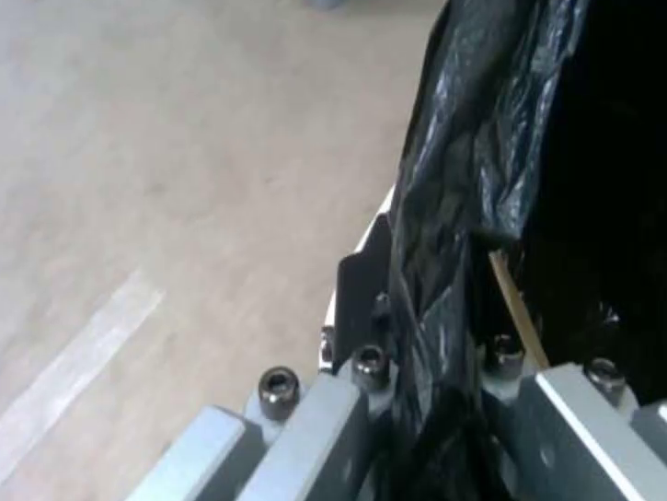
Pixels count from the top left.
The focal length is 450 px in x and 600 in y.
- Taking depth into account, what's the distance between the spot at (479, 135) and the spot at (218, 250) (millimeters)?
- A string stretched from the spot at (479, 135) to the spot at (218, 250) would measure 378 millimetres.
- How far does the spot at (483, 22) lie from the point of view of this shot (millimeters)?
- The range from the camera to the spot at (483, 22) is 108 millimetres.
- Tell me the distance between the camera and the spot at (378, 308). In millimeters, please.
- In camera coordinates, the spot at (378, 308) has a depth of 126 millimetres.
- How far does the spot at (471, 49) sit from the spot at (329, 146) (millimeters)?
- The direct distance between the spot at (329, 146) and the spot at (471, 49) works out to 389 millimetres.
